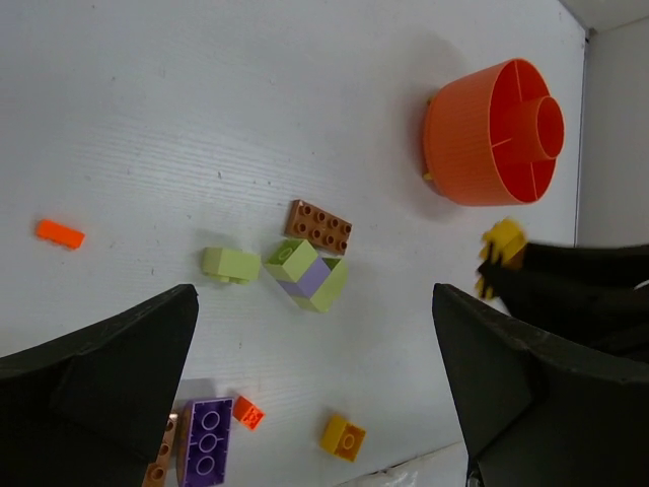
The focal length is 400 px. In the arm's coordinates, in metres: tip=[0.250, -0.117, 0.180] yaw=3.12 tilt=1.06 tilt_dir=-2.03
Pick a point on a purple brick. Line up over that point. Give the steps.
Purple brick: at (309, 283)
Spot straight below the gripper: (174, 276)
Offset right in the picture ≈ 0.099 m
Offset up in the picture ≈ -0.008 m
Picture right, in the arm's axes = (cos(yaw), sin(yaw)) = (cos(3.12), sin(3.12)) = (-1.000, 0.022)
Picture up, in the arm's axes = (-sin(yaw), cos(yaw)) = (-0.022, -1.000)
Move = offset right × picture right + offset up × picture up = 0.099 × (-1.000, 0.022) + (-0.008) × (-0.022, -1.000) = (-0.099, 0.010) m
New position = tip + move = (0.250, -0.117) + (-0.099, 0.010) = (0.151, -0.107) m
Length of the move = √((-0.099)² + 0.010²) = 0.100 m
Lined up before moving (within 0.02 m)? 0.100 ≥ 0.02, so no
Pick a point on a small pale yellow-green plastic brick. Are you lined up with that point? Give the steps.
Small pale yellow-green plastic brick: at (224, 264)
Spot straight below the gripper: (174, 276)
Offset right in the picture ≈ 0.026 m
Offset up in the picture ≈ 0.009 m
Picture right, in the arm's axes = (cos(yaw), sin(yaw)) = (cos(3.12), sin(3.12)) = (-1.000, 0.022)
Picture up, in the arm's axes = (-sin(yaw), cos(yaw)) = (-0.022, -1.000)
Move = offset right × picture right + offset up × picture up = 0.026 × (-1.000, 0.022) + 0.009 × (-0.022, -1.000) = (-0.026, -0.008) m
New position = tip + move = (0.250, -0.117) + (-0.026, -0.008) = (0.224, -0.125) m
Length of the move = √((-0.026)² + (-0.008)²) = 0.027 m
Lined up (within 0.02 m)? 0.027 ≥ 0.02, so no
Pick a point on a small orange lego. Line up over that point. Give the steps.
Small orange lego: at (51, 230)
Spot straight below the gripper: (174, 276)
Offset right in the picture ≈ -0.076 m
Offset up in the picture ≈ 0.030 m
Picture right, in the arm's axes = (cos(yaw), sin(yaw)) = (cos(3.12), sin(3.12)) = (-1.000, 0.022)
Picture up, in the arm's axes = (-sin(yaw), cos(yaw)) = (-0.022, -1.000)
Move = offset right × picture right + offset up × picture up = -0.076 × (-1.000, 0.022) + 0.030 × (-0.022, -1.000) = (0.075, -0.032) m
New position = tip + move = (0.250, -0.117) + (0.075, -0.032) = (0.325, -0.149) m
Length of the move = √(0.075² + (-0.032)²) = 0.082 m
Lined up before moving (within 0.02 m)? 0.082 ≥ 0.02, so no
